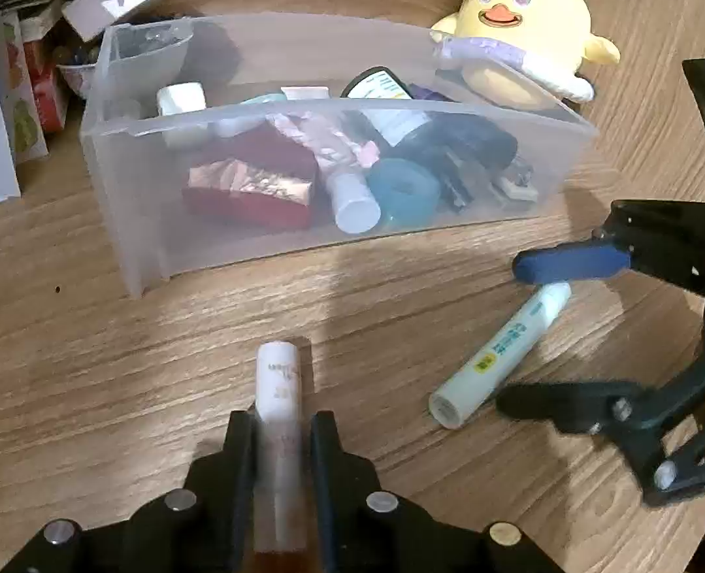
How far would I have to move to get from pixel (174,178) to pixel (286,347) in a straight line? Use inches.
2.7

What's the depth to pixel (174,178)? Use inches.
4.6

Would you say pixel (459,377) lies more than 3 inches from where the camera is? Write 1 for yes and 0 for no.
1

